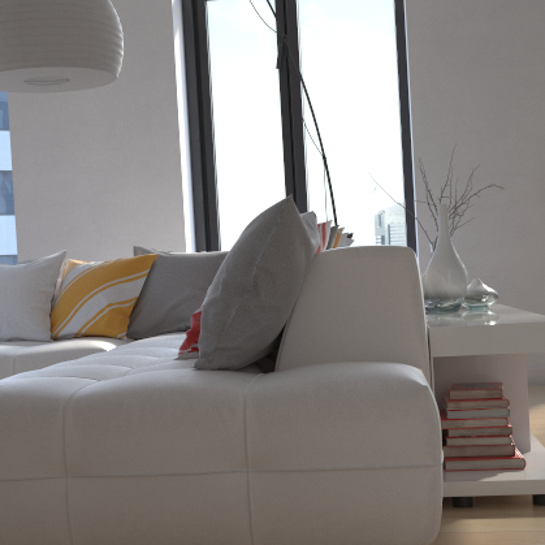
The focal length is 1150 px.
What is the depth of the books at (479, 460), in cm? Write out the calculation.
Edge pixels: (443, 459), (525, 459)
Real span ≈ 24.1 cm
Apparent span = 525 - 443 = 82 px
Depth = focal length × real span / apparent span = 1150 × 24.1 / 82 = 338.0 cm
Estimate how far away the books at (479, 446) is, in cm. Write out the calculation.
Edge pixels: (443, 448), (514, 446)
Real span ≈ 21.2 cm
Apparent span = √((514 - 443)² + (448 - 446)²) = 71 px
Depth = focal length × real span / apparent span = 1150 × 21.2 / 71 = 343.4 cm
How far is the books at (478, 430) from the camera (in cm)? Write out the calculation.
Edge pixels: (446, 433), (512, 430)
Real span ≈ 19.9 cm
Apparent span = √((512 - 446)² + (433 - 430)²) = 66 px
Depth = focal length × real span / apparent span = 1150 × 19.9 / 66 = 346.7 cm
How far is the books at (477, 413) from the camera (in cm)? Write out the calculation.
Edge pixels: (445, 414), (509, 413)
Real span ≈ 19.2 cm
Apparent span = √((509 - 445)² + (414 - 413)²) = 64 px
Depth = focal length × real span / apparent span = 1150 × 19.2 / 64 = 345.0 cm
